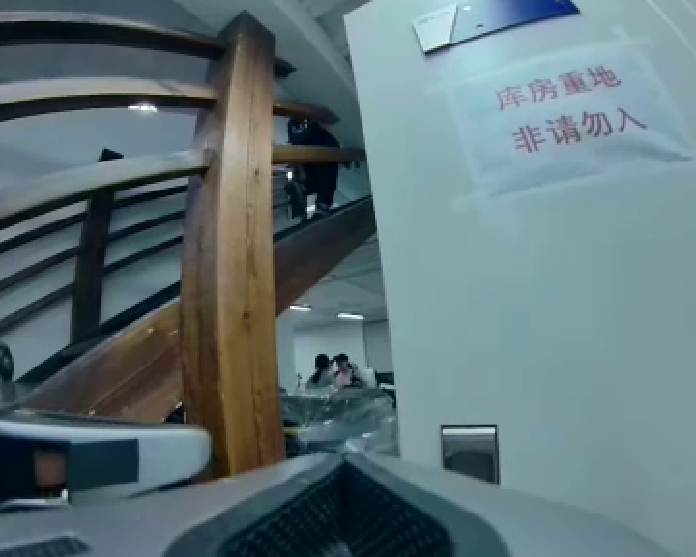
[request] Which of the two, point (377, 31) or point (223, 109), is further from the camera?
[reply] Point (223, 109)
[request] I want to know how far point (115, 84) is from the camera. (in inches)
[reply] 16.5 inches
[request] I'm trying to figure out how much farther back point (186, 349) is than point (505, 416). Any idea? (in inches)
[reply] 9.6 inches
[request] Judging from the image, how far is point (385, 103) from point (377, 31)? (in inches)
[reply] 8.2 inches
[request] What is the depth value of point (385, 103)? (in inches)
[reply] 18.0 inches
[request] Now find how far point (115, 84) is from point (223, 109). (in inches)
[reply] 10.0 inches
[request] How far are point (505, 416) and point (186, 349) from each other? (in inches)
[reply] 22.3 inches
